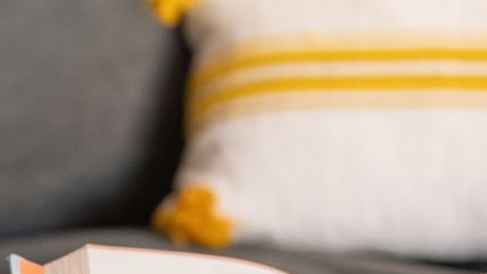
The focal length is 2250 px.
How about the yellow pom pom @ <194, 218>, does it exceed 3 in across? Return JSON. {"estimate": false}
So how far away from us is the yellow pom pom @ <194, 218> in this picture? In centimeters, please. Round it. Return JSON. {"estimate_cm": 179}
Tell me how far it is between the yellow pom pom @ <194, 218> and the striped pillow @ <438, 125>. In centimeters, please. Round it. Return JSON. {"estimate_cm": 21}
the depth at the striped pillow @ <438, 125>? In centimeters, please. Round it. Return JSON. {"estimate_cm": 179}
